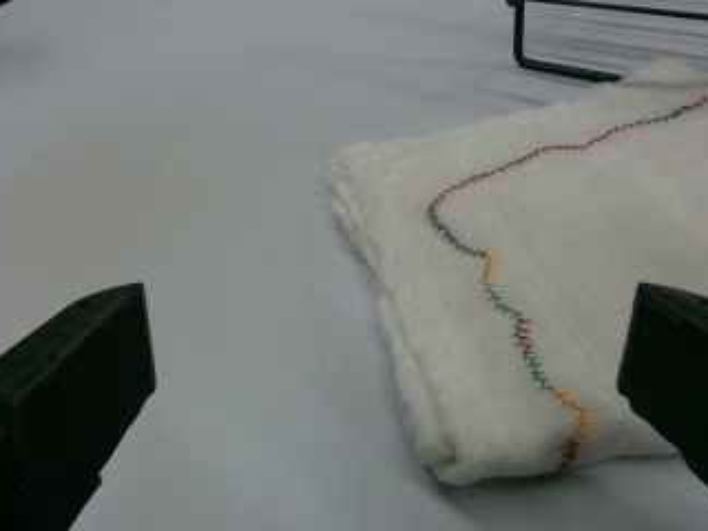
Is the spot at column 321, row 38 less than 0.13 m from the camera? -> No
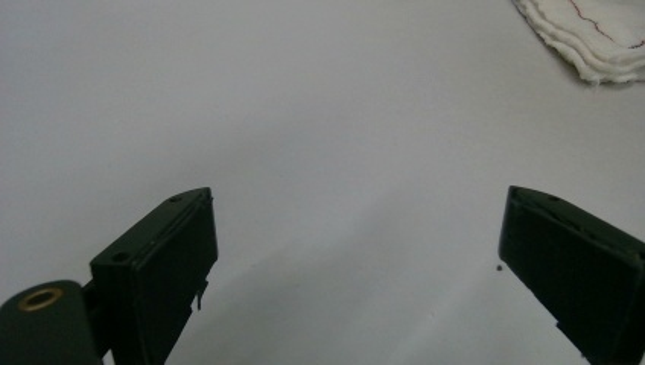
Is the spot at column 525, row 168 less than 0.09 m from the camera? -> No
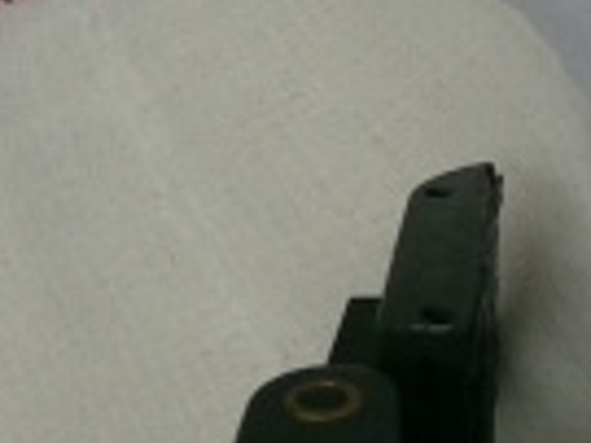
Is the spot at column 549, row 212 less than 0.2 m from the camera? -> Yes
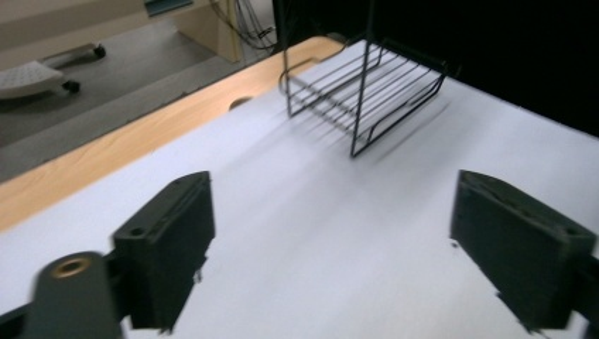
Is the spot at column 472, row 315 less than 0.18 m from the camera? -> No
